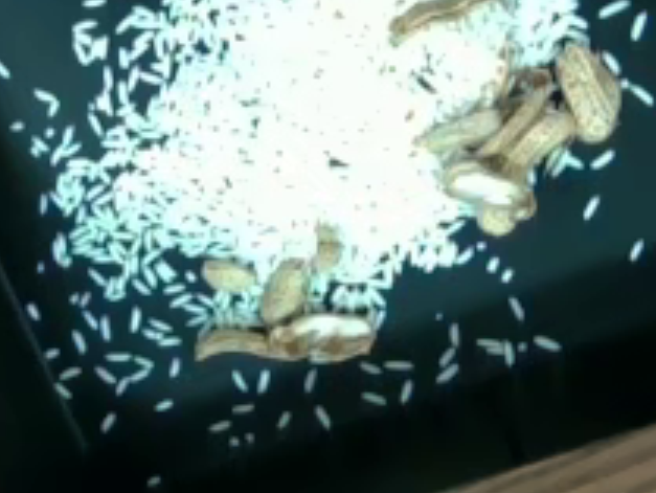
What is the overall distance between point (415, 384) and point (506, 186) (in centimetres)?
5.9

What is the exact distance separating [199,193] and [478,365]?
8.7 centimetres

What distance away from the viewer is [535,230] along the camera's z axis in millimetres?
265

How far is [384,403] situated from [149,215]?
0.267 ft

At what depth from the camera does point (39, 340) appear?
0.285 meters

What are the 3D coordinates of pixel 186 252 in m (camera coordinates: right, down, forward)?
(-0.039, 0.002, 0.274)

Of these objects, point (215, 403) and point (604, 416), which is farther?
point (215, 403)

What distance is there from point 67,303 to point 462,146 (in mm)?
116

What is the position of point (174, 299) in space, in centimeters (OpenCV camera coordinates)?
(-4.3, 1.5, 27.8)

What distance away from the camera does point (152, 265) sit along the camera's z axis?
10.88 inches

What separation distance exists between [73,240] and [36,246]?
12 mm

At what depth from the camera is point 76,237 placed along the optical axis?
27.7 cm

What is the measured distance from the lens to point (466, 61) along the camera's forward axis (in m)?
0.252

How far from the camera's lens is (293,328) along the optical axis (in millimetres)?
275

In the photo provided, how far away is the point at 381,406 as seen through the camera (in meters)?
0.280

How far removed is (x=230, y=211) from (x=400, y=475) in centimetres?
8.0

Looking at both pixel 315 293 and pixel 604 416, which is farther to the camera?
pixel 315 293

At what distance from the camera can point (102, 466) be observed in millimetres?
291

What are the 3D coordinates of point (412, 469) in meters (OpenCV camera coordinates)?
(0.020, 0.056, 0.259)

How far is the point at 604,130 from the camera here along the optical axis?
256 mm

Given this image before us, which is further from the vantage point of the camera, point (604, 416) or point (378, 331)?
point (378, 331)
